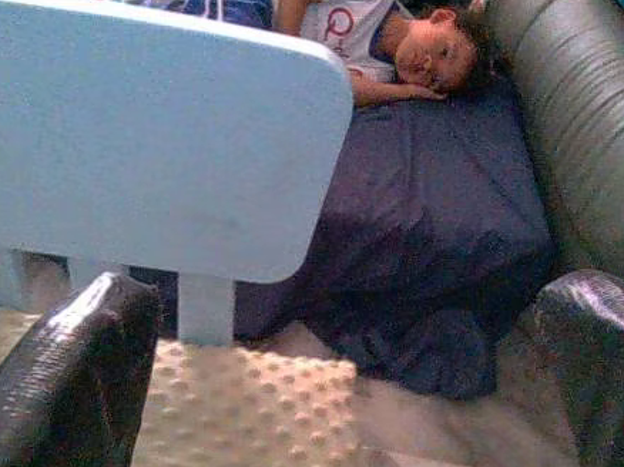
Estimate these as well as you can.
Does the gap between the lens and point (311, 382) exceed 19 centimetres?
Yes
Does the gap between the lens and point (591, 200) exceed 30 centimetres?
Yes
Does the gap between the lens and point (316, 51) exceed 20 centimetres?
Yes
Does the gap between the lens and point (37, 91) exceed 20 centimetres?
Yes
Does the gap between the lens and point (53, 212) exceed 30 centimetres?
Yes
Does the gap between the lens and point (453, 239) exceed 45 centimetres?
Yes
